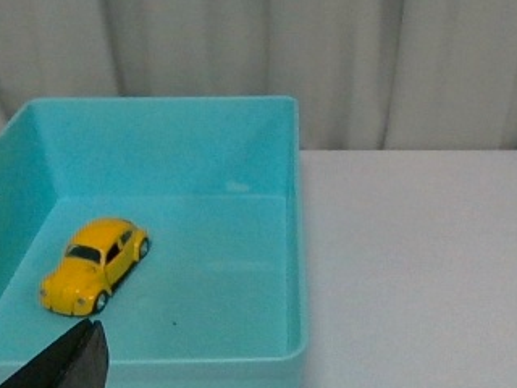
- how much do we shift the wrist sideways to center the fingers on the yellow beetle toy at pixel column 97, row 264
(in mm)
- Estimate: 152 millimetres to the left.
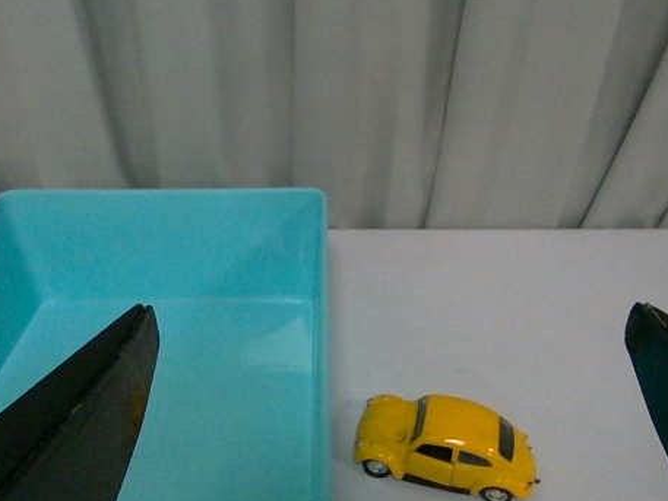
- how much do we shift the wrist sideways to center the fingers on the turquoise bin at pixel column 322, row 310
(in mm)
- Estimate: 14 millimetres to the left.
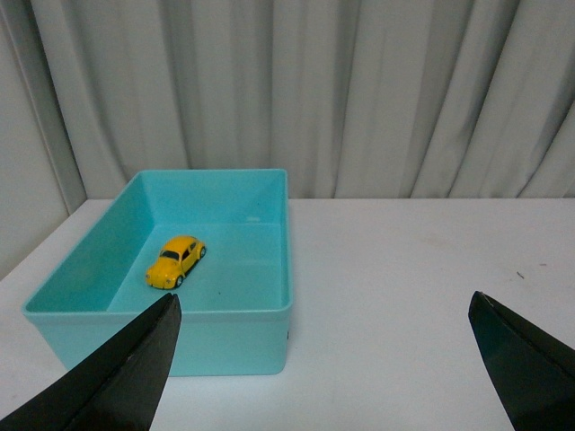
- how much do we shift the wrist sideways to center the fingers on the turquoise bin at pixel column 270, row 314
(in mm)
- Estimate: 22 millimetres to the left.
